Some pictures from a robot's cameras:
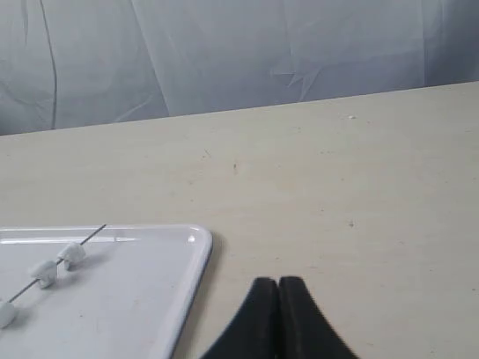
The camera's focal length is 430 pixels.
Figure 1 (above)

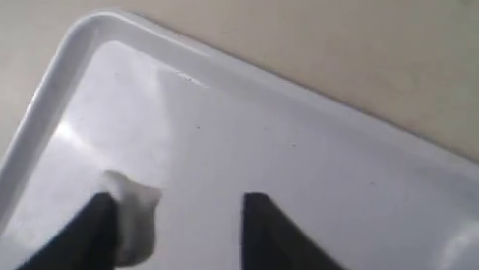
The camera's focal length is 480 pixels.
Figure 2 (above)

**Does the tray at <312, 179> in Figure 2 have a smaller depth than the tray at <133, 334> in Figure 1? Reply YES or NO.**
YES.

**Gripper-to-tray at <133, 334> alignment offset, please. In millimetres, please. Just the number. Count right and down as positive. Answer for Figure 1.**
[-111, 148]

